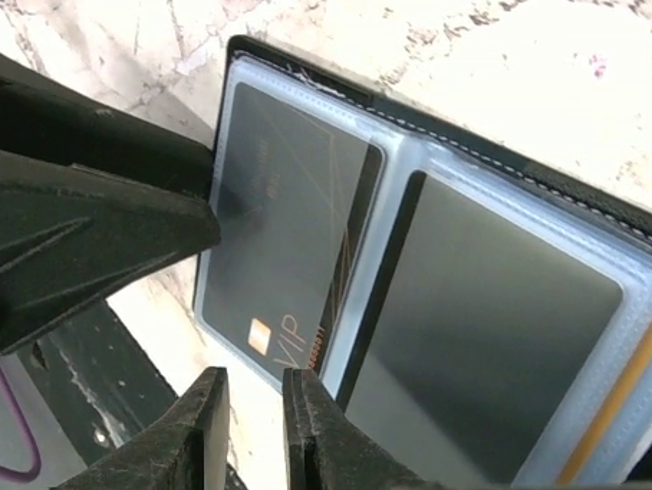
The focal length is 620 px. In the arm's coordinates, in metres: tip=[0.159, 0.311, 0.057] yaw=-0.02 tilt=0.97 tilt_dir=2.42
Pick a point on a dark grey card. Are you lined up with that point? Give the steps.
Dark grey card: pixel (490, 309)
Spot straight below the gripper: (356, 343)
Gap right in the picture ≈ 0.041 m
Gap up in the picture ≈ 0.020 m
Picture right, in the arm's axes = (cos(yaw), sin(yaw)) = (cos(-0.02), sin(-0.02)) = (1.000, -0.020)
Picture up, in the arm's axes = (-sin(yaw), cos(yaw)) = (0.020, 1.000)
Move = gap right * picture right + gap up * picture up = 0.041 * (1.000, -0.020) + 0.020 * (0.020, 1.000) = (0.041, 0.019) m
New position = tip + move = (0.159, 0.311) + (0.041, 0.019) = (0.200, 0.330) m
Length of the move = sqrt(0.041^2 + 0.019^2) = 0.045 m
Lined up (within 0.02 m)? 0.045 >= 0.02, so no
